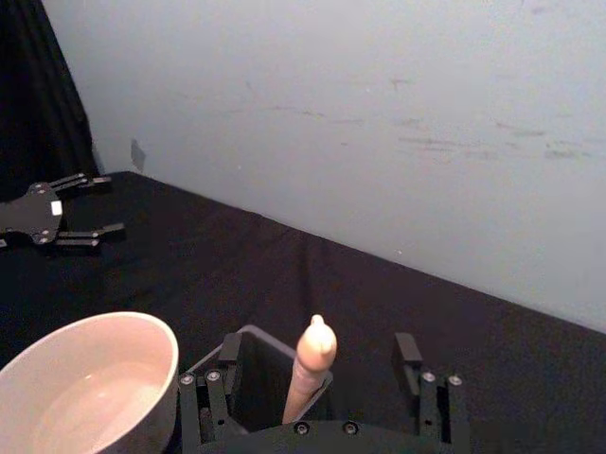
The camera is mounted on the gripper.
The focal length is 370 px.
Which sits further from the lens, the cup at (86, 388) or the handle at (312, 363)?
A. the handle
B. the cup
Answer: B. the cup
Which sits further from the lens, the spot at (247, 156) or the spot at (322, 39)?
A. the spot at (322, 39)
B. the spot at (247, 156)
Answer: B. the spot at (247, 156)
Which sits further from the lens, the spot at (158, 322) or the spot at (68, 180)?
A. the spot at (158, 322)
B. the spot at (68, 180)
Answer: B. the spot at (68, 180)
Which sits further from the lens, the spot at (322, 399) or the spot at (64, 138)?
A. the spot at (322, 399)
B. the spot at (64, 138)
Answer: B. the spot at (64, 138)
